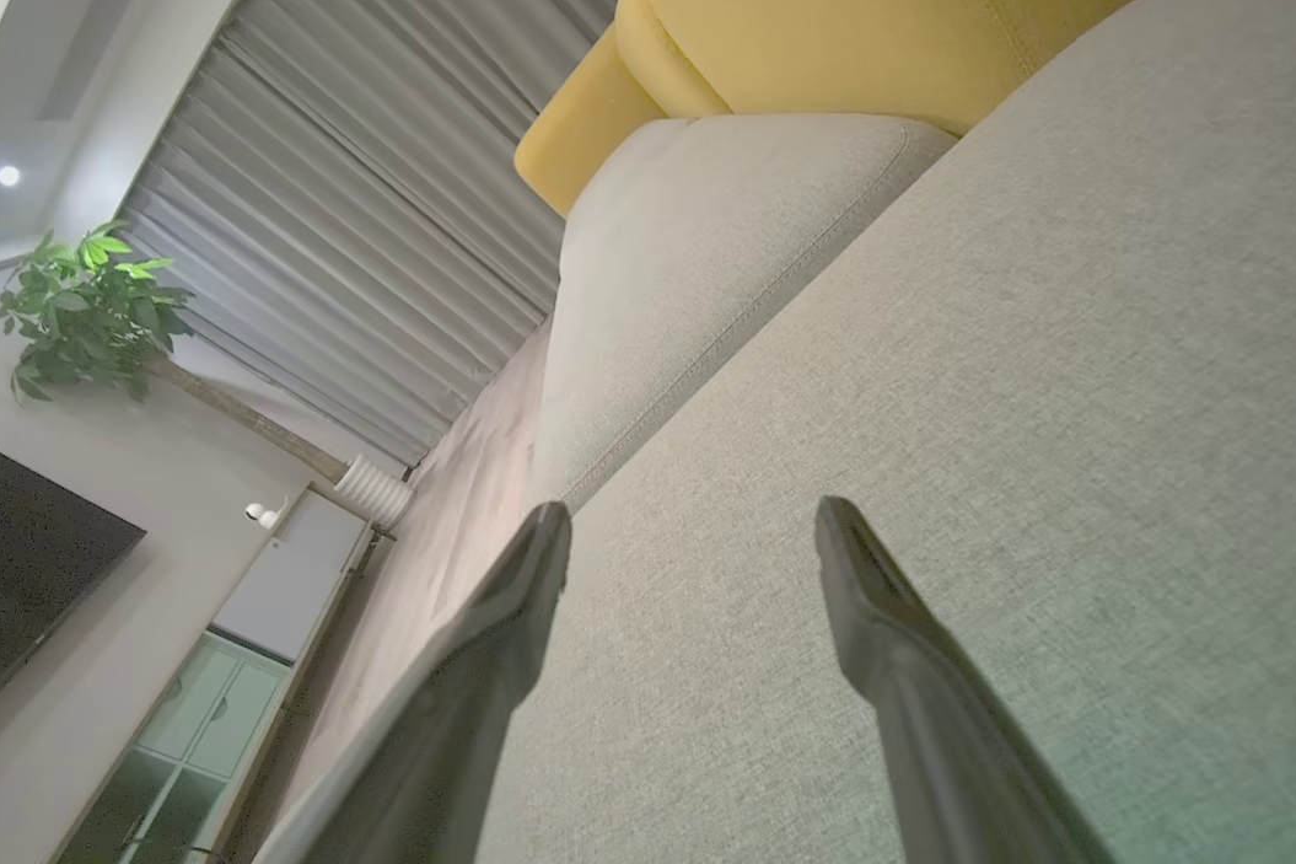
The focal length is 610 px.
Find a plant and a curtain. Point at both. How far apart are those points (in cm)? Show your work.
Plant: at (92, 312), depth ~ 249.3 cm
Curtain: at (364, 225), depth ~ 330.6 cm
Offset across the image ~ 102.4 cm
Depth offset = 330.6 - 249.3 = 81.3 cm
Total distance = sqrt(offset across the image**2 + depth offset**2) = sqrt(102.4**2 + 81.3**2) = 130.7 cm
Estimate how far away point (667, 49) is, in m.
1.40
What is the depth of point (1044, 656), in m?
0.15
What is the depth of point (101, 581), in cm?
212.6
